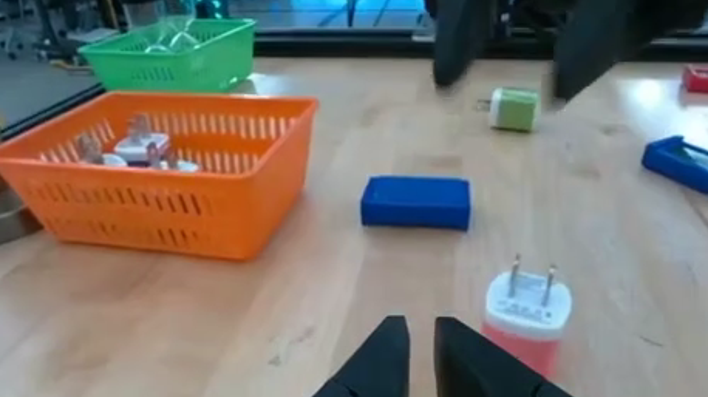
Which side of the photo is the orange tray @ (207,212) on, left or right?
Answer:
left
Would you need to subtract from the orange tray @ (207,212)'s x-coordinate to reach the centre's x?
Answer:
no
